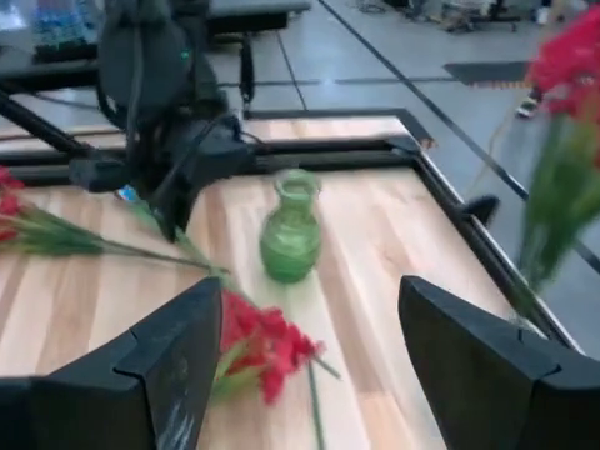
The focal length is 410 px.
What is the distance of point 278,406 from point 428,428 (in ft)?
0.468

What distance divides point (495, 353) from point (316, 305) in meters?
0.420

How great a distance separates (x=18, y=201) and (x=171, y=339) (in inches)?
23.11

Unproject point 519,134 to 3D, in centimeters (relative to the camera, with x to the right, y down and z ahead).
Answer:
(149.5, -62.0, 285.5)

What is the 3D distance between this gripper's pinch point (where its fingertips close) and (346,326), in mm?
370

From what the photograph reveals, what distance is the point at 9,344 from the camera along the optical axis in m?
0.399

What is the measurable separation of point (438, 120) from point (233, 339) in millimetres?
2840

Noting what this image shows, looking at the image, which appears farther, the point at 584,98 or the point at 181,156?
the point at 181,156

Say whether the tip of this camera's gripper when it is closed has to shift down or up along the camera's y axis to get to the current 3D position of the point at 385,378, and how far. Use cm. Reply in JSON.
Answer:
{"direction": "down", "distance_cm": 13.9}

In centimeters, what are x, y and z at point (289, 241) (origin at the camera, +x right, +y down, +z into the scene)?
(-1.3, 1.9, 45.7)

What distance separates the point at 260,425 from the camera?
371 mm

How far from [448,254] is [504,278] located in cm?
7.4

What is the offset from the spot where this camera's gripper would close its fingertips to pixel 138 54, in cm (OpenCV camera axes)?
(-12.1, -14.2, 17.6)

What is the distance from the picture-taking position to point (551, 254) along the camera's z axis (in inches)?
10.73

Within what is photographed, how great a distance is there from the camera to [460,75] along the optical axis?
3565 millimetres

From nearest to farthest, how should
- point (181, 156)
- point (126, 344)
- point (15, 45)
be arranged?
point (126, 344)
point (181, 156)
point (15, 45)

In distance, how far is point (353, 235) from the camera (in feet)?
1.902

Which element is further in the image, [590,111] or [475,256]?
[475,256]

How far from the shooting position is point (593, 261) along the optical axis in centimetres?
194.2

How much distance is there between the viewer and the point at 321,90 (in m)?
3.128

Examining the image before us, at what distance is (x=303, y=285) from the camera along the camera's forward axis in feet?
1.651

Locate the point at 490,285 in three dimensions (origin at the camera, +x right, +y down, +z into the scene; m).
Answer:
(0.243, 0.078, 0.533)

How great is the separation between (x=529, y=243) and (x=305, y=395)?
24.4cm

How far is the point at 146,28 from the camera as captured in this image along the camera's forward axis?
282 mm

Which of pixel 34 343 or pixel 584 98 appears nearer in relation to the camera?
pixel 584 98

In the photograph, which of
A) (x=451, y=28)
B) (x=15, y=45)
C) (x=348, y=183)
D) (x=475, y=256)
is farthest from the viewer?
(x=451, y=28)

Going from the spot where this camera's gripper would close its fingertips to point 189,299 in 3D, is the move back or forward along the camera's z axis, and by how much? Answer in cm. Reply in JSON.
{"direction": "back", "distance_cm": 2.2}
